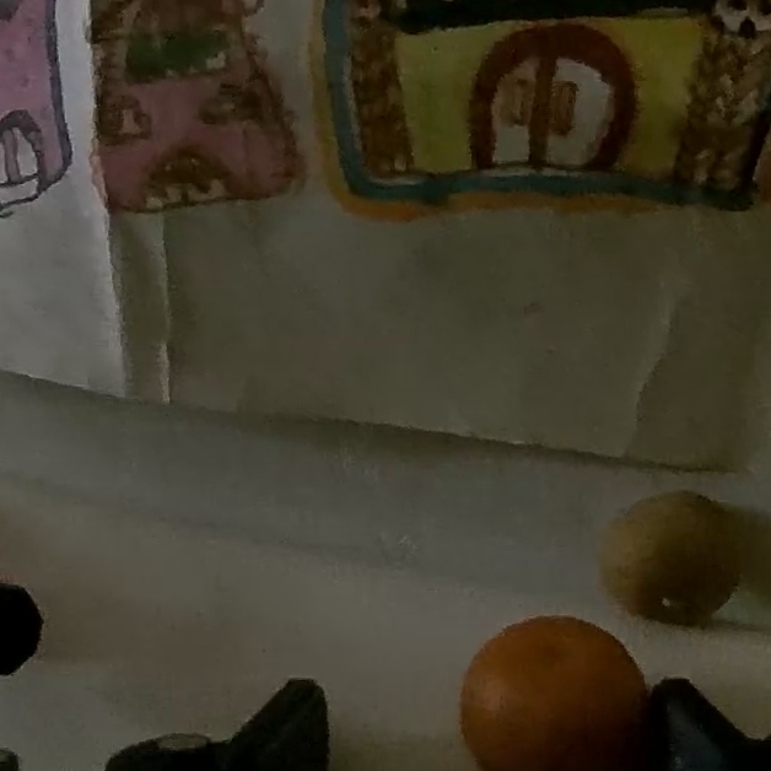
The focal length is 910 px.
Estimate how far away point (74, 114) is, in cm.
16.3
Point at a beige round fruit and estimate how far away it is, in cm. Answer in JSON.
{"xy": [669, 556], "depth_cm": 17.5}
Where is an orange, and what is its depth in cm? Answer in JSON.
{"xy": [555, 713], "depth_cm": 14.1}
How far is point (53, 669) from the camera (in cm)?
17.3
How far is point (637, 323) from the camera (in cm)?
16.2
